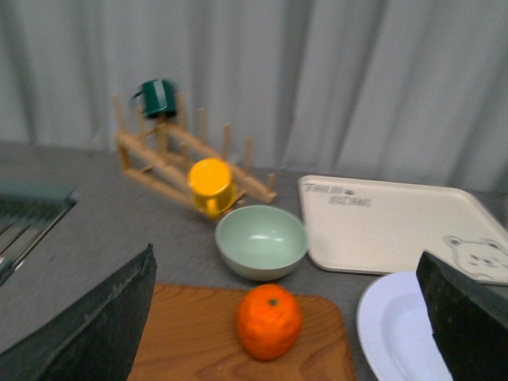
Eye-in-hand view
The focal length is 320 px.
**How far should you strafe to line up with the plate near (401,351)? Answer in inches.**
Right by 6.8 in

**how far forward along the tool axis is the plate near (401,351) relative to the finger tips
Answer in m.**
0.160 m

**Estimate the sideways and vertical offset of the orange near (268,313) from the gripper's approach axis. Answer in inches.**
Right by 0.2 in / down by 8.2 in

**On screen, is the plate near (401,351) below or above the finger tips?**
Below

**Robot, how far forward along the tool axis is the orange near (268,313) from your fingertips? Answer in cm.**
14.8 cm

